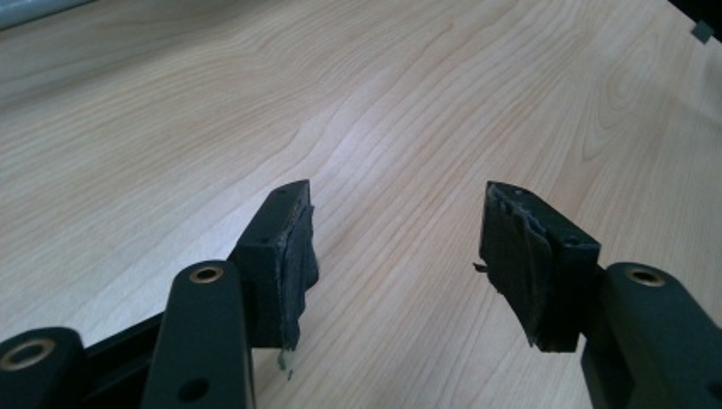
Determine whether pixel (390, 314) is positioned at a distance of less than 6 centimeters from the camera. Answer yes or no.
No.

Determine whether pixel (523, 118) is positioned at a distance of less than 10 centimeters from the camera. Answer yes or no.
No.

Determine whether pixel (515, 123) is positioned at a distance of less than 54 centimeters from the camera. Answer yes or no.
Yes.

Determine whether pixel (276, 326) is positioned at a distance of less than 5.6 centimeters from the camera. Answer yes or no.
No.

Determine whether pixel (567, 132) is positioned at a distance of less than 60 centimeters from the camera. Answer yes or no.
Yes.

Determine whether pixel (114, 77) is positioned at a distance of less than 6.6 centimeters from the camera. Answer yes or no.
No.

